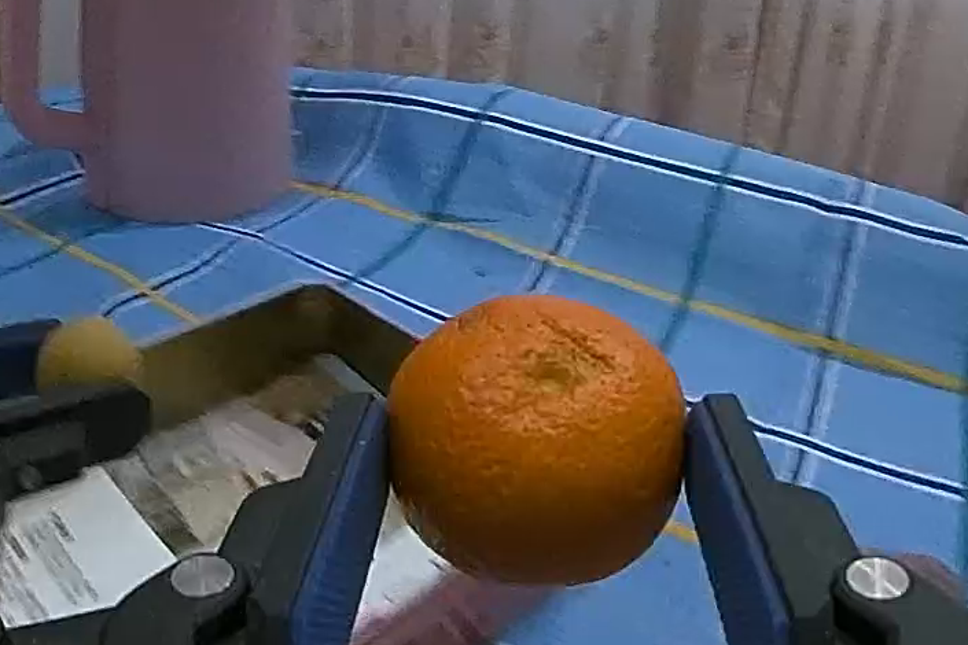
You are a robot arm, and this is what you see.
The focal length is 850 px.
> If someone dragged the box at 304,338 to the orange at 537,441, would that drag bring the object closer to the camera or farther from it?
closer
> in this photo, which way does the box at 304,338 have to slide to end up at the orange at 537,441: right or left?
right
> Is the orange at 537,441 narrow enough to fit in the gripper, which opens to 8cm?
yes
